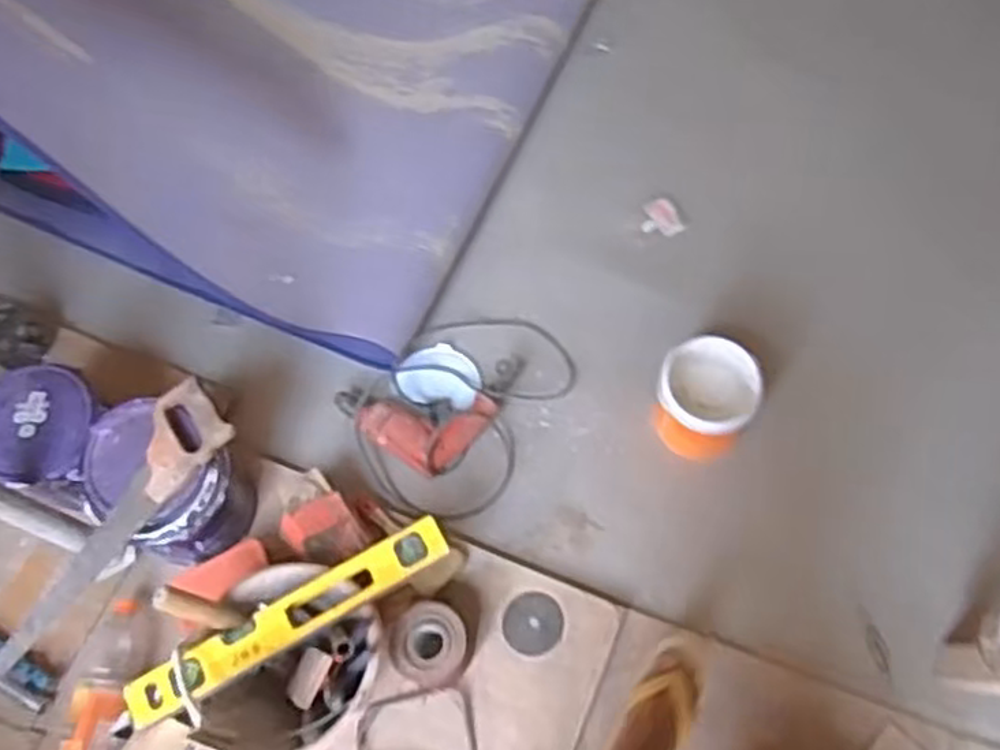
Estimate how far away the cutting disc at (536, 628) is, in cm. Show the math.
Opposite edges: (532, 590), (532, 658)
Physical span parallel to the image plane: about 10.4 cm
Span in the image = 658 - 590 = 68 px
Focal length: about 900 px
Depth = focal length * physical span / span in the image = 900 * 10.4 / 68 = 137.6 cm
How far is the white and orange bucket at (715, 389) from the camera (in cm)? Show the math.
Opposite edges: (706, 334), (706, 459)
Physical span parallel to the image plane: about 20.6 cm
Span in the image = 459 - 334 = 125 px
Depth = focal length * physical span / span in the image = 900 * 20.6 / 125 = 148.3 cm
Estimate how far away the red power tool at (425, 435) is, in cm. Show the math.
Opposite edges: (354, 418), (498, 413)
Physical span parallel to the image plane: about 23.9 cm
Span in the image = sqrt((498 - 354)^2 + (418 - 413)^2) = 144 px
Depth = focal length * physical span / span in the image = 900 * 23.9 / 144 = 149.4 cm
